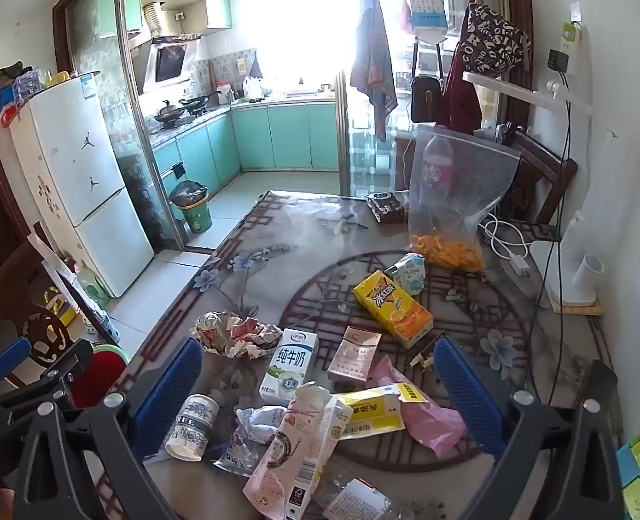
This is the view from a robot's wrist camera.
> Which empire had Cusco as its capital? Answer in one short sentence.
Cusco was the capital of the Inca Empire.
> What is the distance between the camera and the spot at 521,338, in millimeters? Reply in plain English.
From the lens, the spot at 521,338 is about 386 mm away.
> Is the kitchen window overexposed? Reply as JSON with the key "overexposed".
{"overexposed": true}
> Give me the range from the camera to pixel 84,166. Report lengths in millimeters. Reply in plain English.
From the look of it, pixel 84,166 is 1166 mm from the camera.
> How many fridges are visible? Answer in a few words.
Just one fridge.
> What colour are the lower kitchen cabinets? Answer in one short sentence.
The lower kitchen cabinets are turquoise green.
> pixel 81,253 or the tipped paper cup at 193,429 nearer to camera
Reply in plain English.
Between the tipped paper cup at 193,429 and pixel 81,253, the nearer to the camera turns out to be the tipped paper cup at 193,429.
